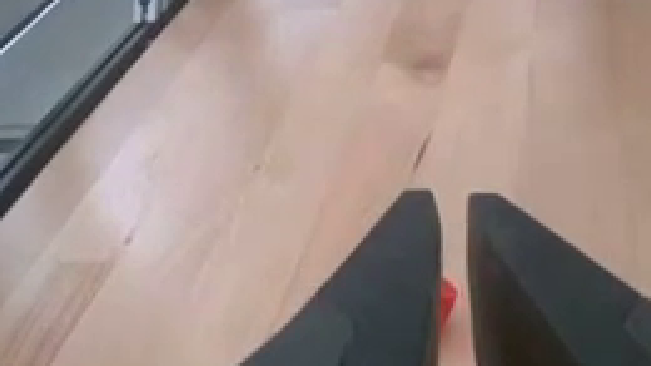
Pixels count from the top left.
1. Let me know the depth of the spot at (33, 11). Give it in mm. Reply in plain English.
From the viewpoint of this photo, the spot at (33, 11) is 3159 mm away.
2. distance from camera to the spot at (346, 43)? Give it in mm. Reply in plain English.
From the lens, the spot at (346, 43) is about 542 mm away.
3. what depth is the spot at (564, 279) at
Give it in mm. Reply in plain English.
Measured from the camera, the spot at (564, 279) is 78 mm away.
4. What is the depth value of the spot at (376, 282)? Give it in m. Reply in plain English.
Along the camera's viewing axis, the spot at (376, 282) is 0.077 m out.
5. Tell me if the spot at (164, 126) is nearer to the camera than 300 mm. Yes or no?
No.
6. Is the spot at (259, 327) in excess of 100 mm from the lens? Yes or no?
Yes.
